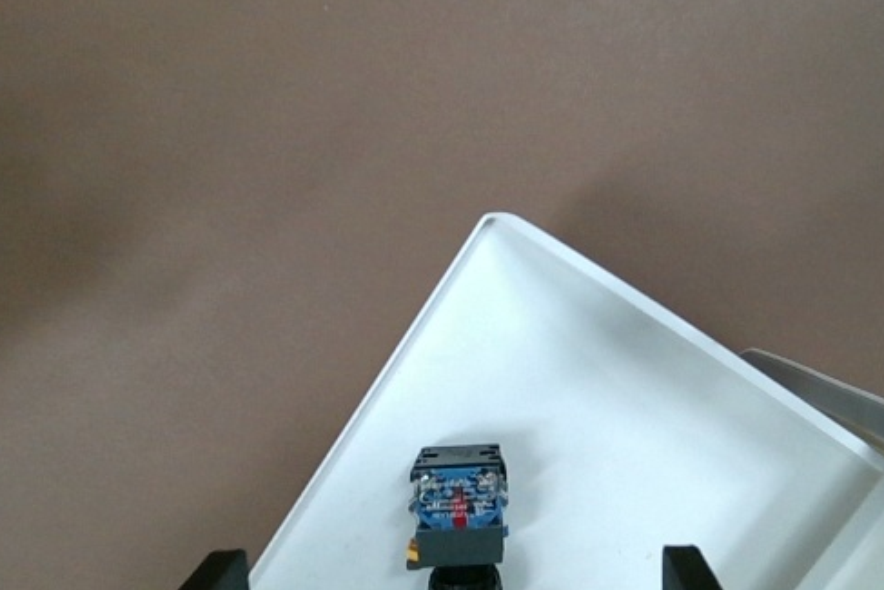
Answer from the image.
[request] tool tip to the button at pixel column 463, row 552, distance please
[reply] I'd put it at 10.4 cm.
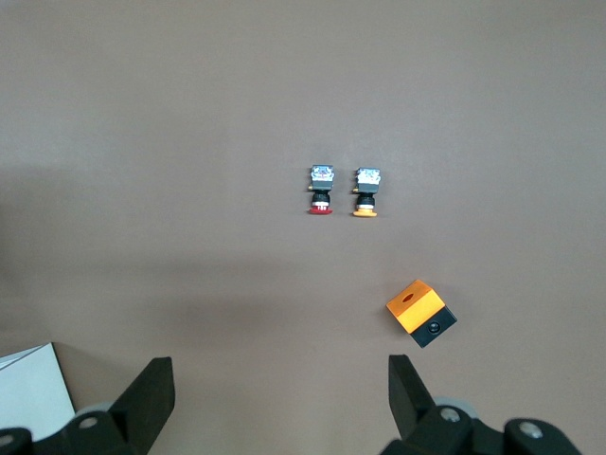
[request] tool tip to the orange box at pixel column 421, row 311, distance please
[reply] I'd put it at 43.8 cm.
